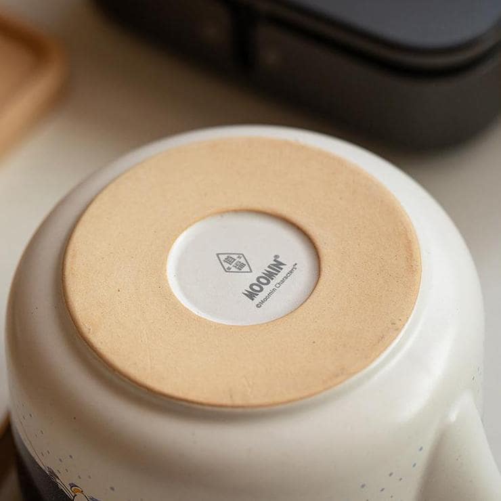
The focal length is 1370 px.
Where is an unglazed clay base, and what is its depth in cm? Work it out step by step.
Location: (247, 342)
Edge pixels: (63, 280), (418, 264)
Apparent size = √((418 - 63)² + (280 - 264)²) = 355 px
Physical size ≈ 7.2 cm
Depth = focal length × physical size / apparent size = 1370 × 7.2 / 355 = 27.8 cm
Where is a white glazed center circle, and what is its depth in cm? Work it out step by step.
Location: (243, 267)
Edge pixels: (167, 269), (317, 266)
Apparent size = √((317 - 167)² + (269 - 266)²) = 150 px
Physical size ≈ 3.1 cm
Depth = focal length × physical size / apparent size = 1370 × 3.1 / 150 = 28.3 cm
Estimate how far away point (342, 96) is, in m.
0.361
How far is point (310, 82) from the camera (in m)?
0.365
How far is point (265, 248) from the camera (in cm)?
28.5
